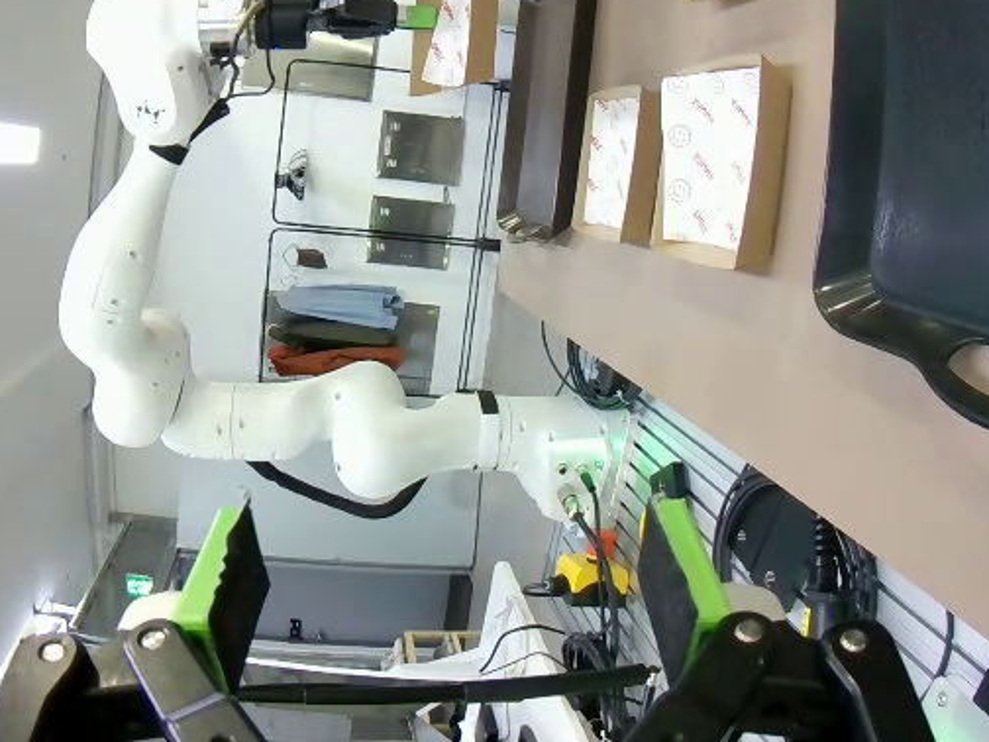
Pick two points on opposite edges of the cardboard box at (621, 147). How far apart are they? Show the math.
Physical size ~ 14.8 cm
Opposite edges: (610, 239), (629, 87)
Apparent size = sqrt((629 - 610)**2 + (239 - 87)**2) = 153 px
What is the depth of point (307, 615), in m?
4.380
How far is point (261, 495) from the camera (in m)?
4.243
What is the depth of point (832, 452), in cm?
35.2
